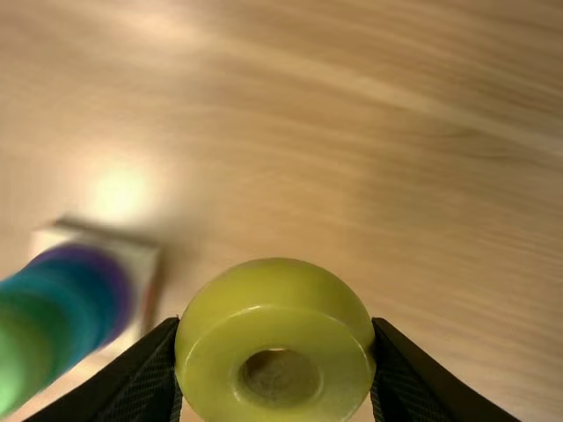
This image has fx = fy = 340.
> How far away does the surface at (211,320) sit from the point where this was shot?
around 7.3 centimeters
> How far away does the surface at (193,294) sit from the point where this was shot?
around 26.9 centimeters
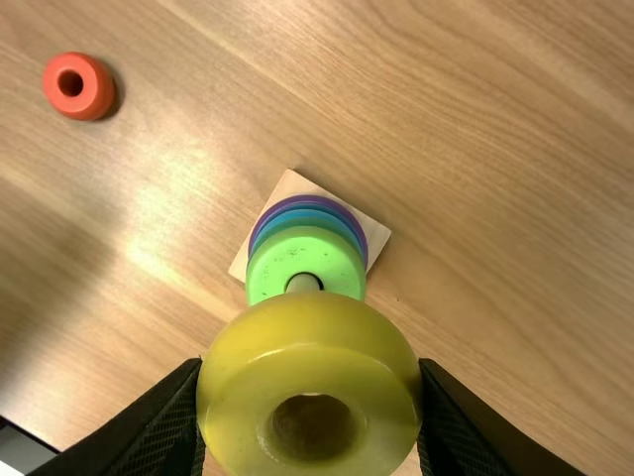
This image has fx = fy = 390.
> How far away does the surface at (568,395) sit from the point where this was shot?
around 29.6 centimeters
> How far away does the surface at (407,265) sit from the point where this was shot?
around 28.3 centimeters
